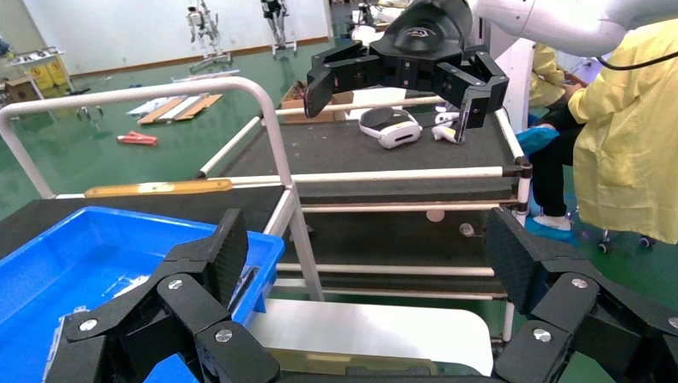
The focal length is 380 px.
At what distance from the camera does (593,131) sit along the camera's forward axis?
1.575m

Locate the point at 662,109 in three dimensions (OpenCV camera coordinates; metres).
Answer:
(1.175, -0.298, 1.338)

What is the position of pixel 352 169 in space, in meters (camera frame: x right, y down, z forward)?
(0.048, -0.075, 1.293)

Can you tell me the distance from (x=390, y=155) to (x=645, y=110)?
96.3cm

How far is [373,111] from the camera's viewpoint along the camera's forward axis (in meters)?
1.628

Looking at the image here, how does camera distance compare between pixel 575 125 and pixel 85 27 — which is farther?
pixel 85 27

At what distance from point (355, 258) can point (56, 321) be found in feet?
3.374

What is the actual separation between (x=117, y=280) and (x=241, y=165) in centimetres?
91.0

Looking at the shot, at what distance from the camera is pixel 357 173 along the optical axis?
3.754ft

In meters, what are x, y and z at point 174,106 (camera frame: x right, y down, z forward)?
(-2.278, -1.187, 5.231)

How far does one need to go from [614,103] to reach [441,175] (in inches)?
34.67

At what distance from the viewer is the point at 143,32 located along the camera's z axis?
6.368 meters

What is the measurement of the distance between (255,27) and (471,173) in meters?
6.538

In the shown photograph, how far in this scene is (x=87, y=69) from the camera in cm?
656.9

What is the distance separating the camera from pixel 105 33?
6292mm

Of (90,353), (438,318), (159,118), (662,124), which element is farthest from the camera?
(159,118)

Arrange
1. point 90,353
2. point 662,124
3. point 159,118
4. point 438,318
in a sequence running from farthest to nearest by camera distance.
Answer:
point 159,118
point 662,124
point 438,318
point 90,353

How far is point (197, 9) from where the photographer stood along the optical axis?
6.229 metres

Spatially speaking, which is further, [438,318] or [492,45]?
[492,45]

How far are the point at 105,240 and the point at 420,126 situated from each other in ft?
3.899

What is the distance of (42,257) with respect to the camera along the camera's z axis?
53.7cm

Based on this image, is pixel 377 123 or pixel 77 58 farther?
pixel 77 58

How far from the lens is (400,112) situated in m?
1.552
